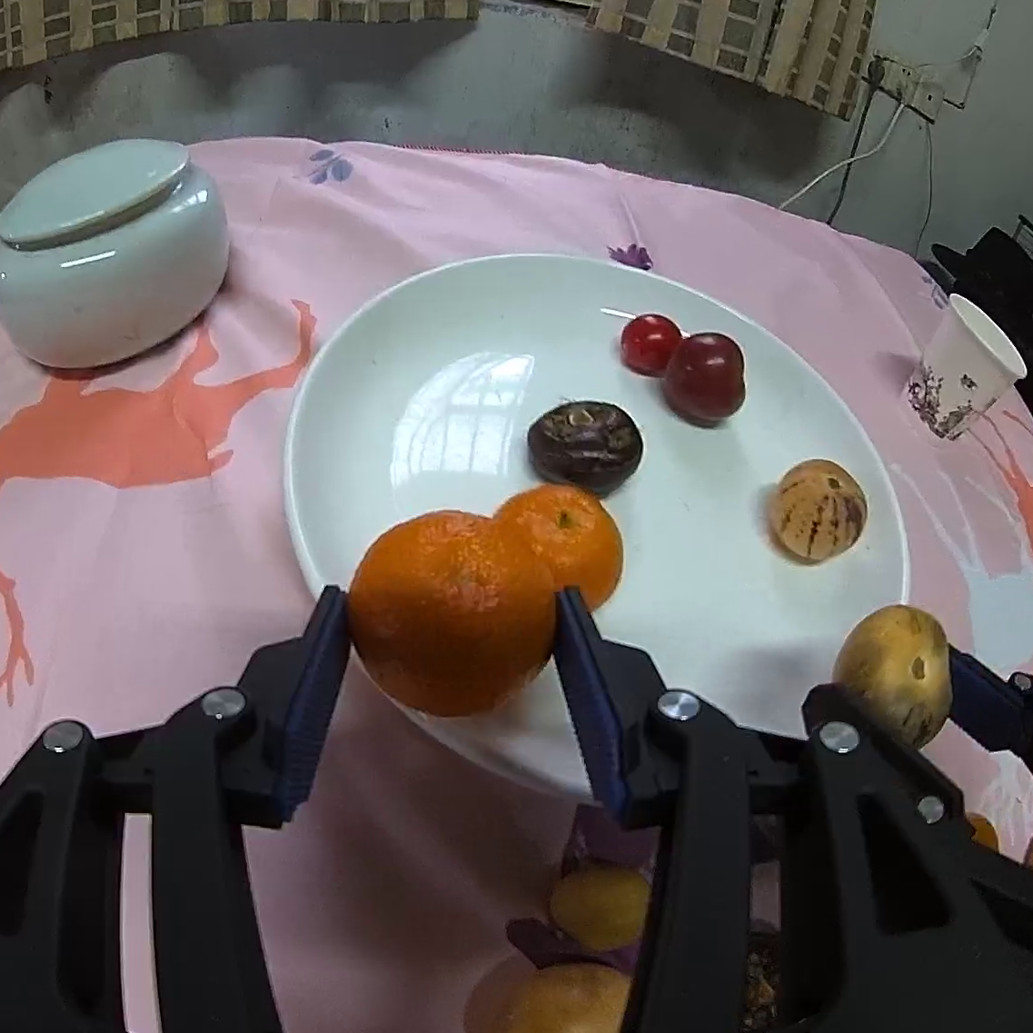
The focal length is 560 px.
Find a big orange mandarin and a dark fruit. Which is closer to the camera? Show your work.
Big orange mandarin: pixel (572, 532), depth ≈ 16.0 cm
Dark fruit: pixel (587, 442), depth ≈ 20.1 cm
Comparison: 16.0 < 20.1
Closer: big orange mandarin
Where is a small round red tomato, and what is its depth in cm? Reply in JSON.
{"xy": [648, 340], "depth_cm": 25.0}
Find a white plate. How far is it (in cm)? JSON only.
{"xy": [415, 406], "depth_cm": 23.1}
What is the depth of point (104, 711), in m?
0.14
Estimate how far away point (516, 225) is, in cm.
33.7
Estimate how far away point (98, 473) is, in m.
0.20
